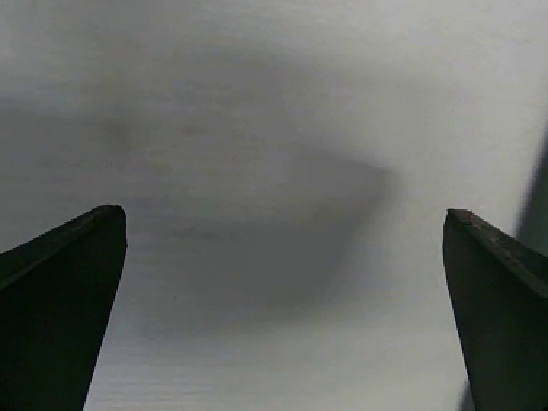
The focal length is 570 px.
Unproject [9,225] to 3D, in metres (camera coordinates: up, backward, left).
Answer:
(-0.005, -0.161, 0.073)

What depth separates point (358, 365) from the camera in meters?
0.217

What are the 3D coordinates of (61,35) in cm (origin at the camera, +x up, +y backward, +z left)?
(4.1, -13.5, 5.0)

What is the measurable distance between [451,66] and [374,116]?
2.6cm

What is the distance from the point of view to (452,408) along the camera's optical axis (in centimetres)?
24.3

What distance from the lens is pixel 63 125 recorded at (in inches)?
5.80

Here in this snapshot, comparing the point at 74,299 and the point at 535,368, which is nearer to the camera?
the point at 535,368

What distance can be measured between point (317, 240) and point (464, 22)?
0.257 ft

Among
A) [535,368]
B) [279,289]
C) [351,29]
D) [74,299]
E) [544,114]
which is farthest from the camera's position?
[279,289]

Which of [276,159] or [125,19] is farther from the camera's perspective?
[276,159]

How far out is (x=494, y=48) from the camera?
6.08 inches

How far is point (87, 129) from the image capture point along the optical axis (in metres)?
0.149

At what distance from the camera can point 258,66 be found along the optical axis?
14.7cm

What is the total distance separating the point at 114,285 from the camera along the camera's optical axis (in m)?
0.148

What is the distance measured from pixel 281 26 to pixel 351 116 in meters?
0.033

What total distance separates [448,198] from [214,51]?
89 millimetres

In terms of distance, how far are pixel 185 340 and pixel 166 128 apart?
0.078m

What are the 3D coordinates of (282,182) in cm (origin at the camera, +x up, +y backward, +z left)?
(0.7, -16.8, -0.3)

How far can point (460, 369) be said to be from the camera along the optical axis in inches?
9.04

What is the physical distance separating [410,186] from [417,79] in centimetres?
3.6

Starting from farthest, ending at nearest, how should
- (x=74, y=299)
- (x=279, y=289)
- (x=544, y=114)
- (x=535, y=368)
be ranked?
(x=279, y=289) → (x=544, y=114) → (x=74, y=299) → (x=535, y=368)

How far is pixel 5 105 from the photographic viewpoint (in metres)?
0.142
